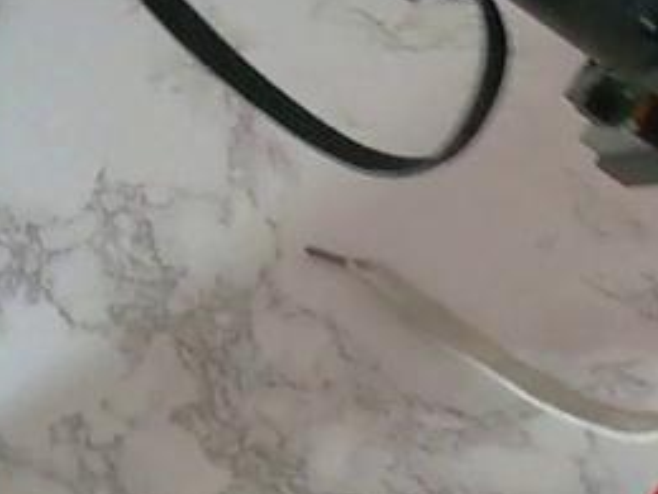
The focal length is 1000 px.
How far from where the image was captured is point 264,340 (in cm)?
30.5

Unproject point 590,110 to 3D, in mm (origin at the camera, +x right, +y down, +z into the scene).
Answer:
(44, -23, 164)

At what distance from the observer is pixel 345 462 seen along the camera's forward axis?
0.268 metres

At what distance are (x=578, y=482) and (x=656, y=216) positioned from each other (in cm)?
8.3

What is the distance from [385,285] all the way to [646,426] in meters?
0.093

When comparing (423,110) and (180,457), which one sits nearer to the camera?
(180,457)

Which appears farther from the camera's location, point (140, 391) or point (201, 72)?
point (201, 72)

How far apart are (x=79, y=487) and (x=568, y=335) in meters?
0.147

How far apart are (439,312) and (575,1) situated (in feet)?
0.532

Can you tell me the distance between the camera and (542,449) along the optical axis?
24.6 centimetres

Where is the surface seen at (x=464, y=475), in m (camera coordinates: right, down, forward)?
(0.035, 0.059, 0.252)

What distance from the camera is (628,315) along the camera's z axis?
10.22 inches

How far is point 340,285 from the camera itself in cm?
30.6

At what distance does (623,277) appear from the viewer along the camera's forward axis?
0.267 m

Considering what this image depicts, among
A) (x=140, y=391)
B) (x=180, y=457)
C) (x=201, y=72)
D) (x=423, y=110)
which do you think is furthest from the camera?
(x=201, y=72)

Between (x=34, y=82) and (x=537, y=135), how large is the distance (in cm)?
22.1

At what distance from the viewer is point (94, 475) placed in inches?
11.77

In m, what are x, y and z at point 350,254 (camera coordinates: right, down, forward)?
(0.007, 0.003, 0.311)

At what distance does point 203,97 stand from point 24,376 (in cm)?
12.0

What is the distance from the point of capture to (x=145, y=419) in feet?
0.999

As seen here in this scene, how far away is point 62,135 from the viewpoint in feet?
1.326

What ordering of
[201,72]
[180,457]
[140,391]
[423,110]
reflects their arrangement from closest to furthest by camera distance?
1. [180,457]
2. [140,391]
3. [423,110]
4. [201,72]
